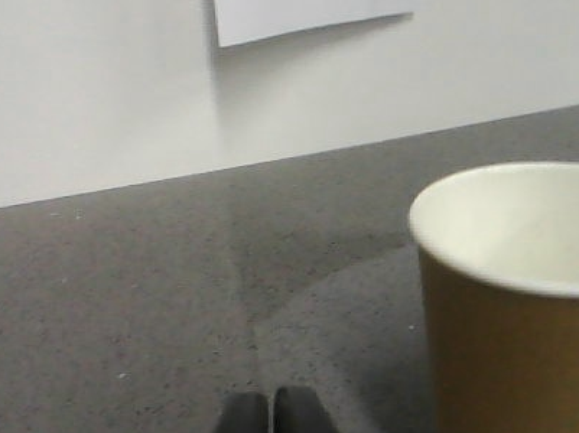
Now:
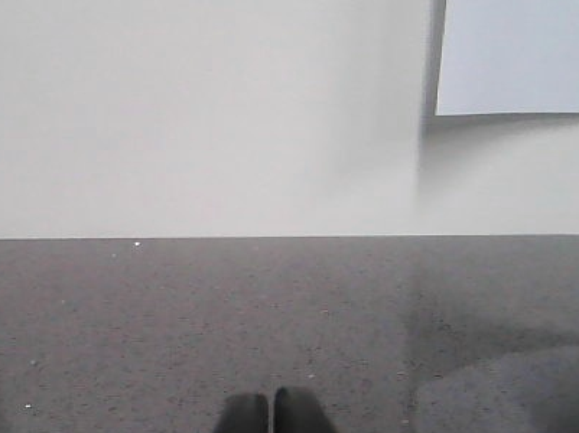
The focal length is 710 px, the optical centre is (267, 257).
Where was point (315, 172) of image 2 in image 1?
[106, 118]
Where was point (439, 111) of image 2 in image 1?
[223, 43]
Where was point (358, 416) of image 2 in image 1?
[173, 418]
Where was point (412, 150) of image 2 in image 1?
[205, 81]
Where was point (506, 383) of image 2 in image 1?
[319, 341]
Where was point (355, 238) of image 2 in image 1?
[163, 183]
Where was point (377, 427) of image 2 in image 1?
[193, 428]
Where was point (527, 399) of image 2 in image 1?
[340, 357]
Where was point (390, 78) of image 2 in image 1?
[168, 5]
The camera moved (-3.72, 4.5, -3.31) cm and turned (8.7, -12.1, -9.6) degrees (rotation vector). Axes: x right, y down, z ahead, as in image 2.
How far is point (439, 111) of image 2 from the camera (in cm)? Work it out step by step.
Match in image 1: (223, 43)
Lens distortion: small
Without the rotation = (223, 43) rotated by (-8.7, 12.1, 9.6) degrees = (399, 162)
Parallax in y = 162 - 111 = 51 px
Pixels from centre = 162 - 257 = -95 px
Depth = (focal length * move down - pixels from centre * move ahead) / parallax = (710 * 4.5 - (-95) * (-3.31)) / 51 = (3195 - 314.45) / 51 = 2880.55 / 51 = 56.5 cm
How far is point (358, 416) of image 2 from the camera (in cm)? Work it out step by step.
Match in image 1: (173, 418)
Lens distortion: small
Without the rotation = (173, 418) rotated by (-8.7, 12.1, 9.6) degrees = (287, 528)
Parallax in y = 528 - 416 = 112 px
Pixels from centre = 528 - 257 = 271 px
Depth = (focal length * move down - pixels from centre * move ahead) / parallax = (710 * 4.5 - 271 * (-3.31)) / 112 = (3195 - (-897.01)) / 112 = 4092.01 / 112 = 36.5 cm
